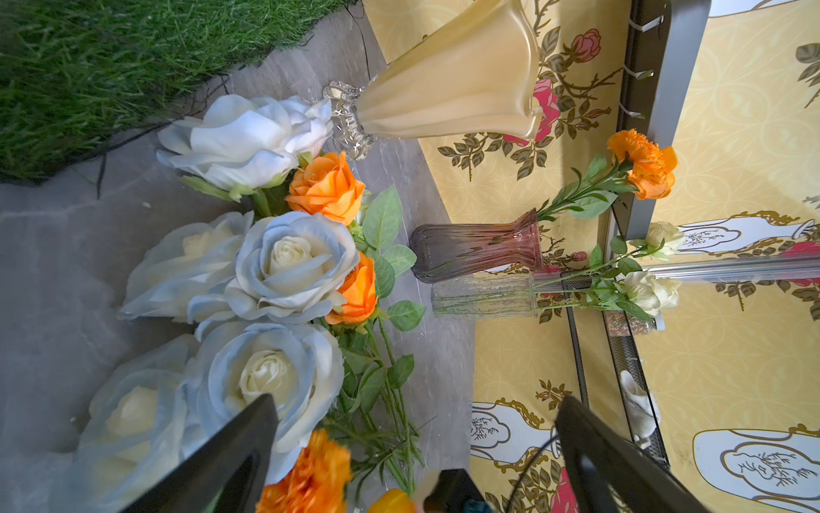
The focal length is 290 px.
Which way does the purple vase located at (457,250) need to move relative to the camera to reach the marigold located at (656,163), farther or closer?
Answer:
Closer
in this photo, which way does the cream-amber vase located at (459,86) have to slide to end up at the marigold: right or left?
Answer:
Right
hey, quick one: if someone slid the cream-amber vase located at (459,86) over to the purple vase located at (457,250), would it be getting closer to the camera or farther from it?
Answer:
Farther
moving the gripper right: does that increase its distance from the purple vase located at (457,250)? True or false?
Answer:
False
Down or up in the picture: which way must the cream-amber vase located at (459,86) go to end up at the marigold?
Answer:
Down
